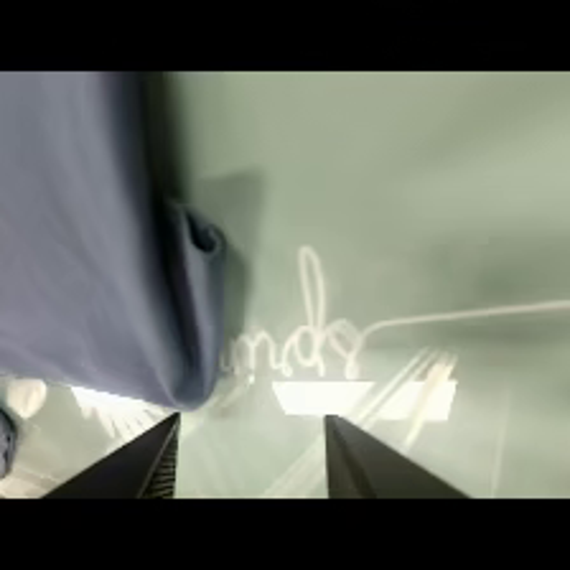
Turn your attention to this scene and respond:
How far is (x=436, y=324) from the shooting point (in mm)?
162

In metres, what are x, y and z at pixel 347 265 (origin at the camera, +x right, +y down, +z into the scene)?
(0.029, -0.015, 0.172)

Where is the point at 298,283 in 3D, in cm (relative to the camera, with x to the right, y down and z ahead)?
(1.7, -1.1, 19.0)

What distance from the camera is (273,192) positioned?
0.577 feet

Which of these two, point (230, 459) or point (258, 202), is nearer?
point (258, 202)

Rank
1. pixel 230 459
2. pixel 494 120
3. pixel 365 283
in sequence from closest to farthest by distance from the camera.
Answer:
1. pixel 494 120
2. pixel 365 283
3. pixel 230 459

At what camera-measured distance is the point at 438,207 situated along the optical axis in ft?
0.47

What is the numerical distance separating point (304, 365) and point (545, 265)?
95 millimetres

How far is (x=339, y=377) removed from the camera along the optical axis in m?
0.20

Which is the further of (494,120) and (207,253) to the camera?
(207,253)

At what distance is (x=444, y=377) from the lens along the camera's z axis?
0.559ft

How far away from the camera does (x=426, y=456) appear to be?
0.19m

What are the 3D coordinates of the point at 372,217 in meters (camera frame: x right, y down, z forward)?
(0.034, -0.027, 0.157)

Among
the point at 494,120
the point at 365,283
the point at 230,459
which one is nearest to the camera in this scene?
the point at 494,120

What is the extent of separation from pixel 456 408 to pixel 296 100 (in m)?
0.10

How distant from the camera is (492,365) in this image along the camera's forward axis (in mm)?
157

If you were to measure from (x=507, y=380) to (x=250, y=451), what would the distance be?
142 millimetres

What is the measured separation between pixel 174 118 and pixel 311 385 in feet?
0.34

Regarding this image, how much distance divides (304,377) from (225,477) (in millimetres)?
113

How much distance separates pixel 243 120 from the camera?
0.17 meters

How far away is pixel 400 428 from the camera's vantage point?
19.4 cm

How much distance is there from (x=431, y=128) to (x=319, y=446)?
0.450ft
